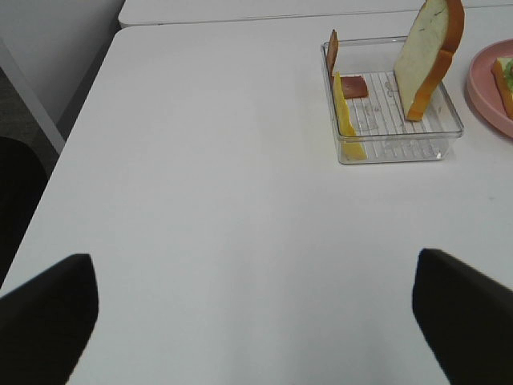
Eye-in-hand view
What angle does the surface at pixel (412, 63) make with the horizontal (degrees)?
82

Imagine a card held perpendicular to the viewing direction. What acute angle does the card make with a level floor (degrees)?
38

